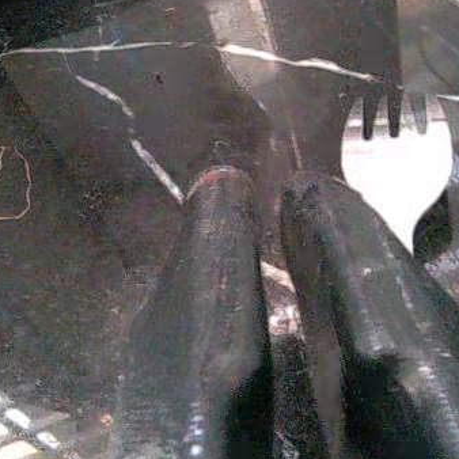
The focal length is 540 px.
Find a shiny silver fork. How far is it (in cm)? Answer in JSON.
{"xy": [397, 151], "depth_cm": 14.2}
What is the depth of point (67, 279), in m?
0.146
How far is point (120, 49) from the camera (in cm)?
24.1
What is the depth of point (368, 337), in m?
0.061
